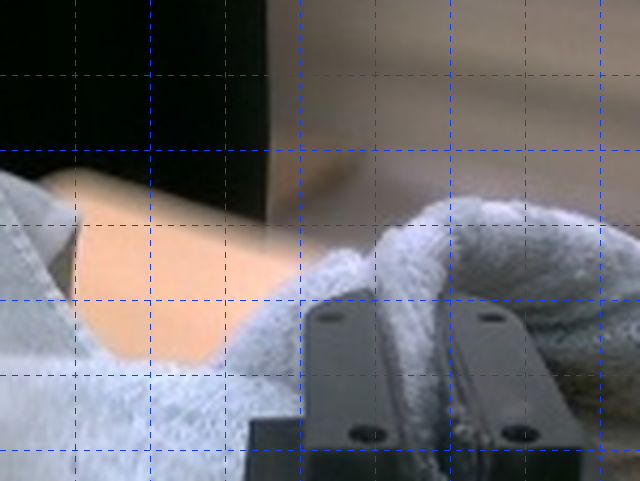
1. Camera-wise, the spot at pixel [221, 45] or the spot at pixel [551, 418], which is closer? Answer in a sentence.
The spot at pixel [551, 418] is in front.
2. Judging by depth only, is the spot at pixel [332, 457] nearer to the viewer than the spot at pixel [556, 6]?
Yep.
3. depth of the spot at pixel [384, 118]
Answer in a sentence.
The spot at pixel [384, 118] sits about 1.70 m away.
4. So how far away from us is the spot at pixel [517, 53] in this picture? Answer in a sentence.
Its depth is about 1.51 m.
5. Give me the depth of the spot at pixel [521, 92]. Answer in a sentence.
The depth is 1.53 m.
